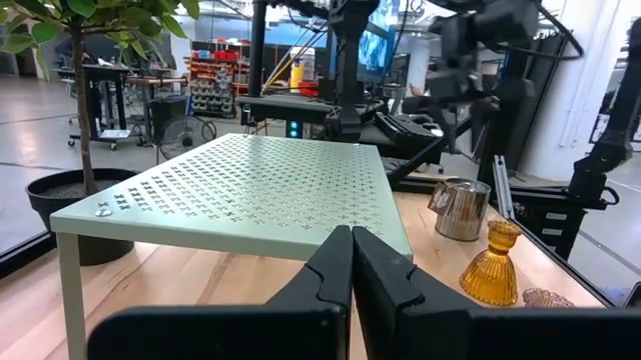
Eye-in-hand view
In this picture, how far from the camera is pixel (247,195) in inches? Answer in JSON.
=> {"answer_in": 8.9}
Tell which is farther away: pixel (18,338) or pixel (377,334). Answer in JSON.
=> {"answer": "pixel (18,338)"}
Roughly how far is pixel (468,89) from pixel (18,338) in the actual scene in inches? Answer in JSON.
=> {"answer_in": 25.2}
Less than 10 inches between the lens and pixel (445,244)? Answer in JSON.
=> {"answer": false}
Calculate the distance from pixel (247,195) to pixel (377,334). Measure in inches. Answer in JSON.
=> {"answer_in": 6.5}
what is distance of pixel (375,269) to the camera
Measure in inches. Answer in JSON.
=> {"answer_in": 3.0}
